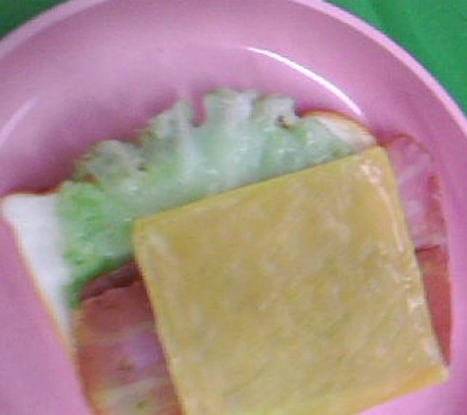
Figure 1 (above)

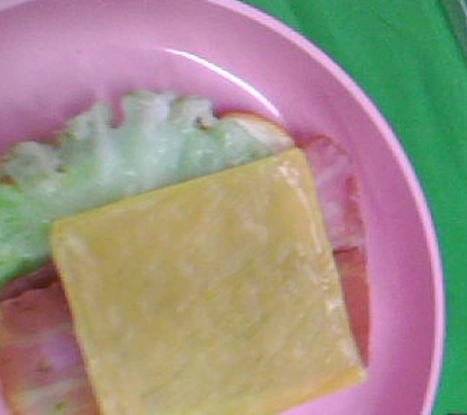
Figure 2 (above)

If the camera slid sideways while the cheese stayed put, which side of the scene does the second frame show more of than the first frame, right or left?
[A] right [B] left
A
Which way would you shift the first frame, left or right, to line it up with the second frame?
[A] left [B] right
A
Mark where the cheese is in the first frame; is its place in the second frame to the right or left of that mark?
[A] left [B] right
A
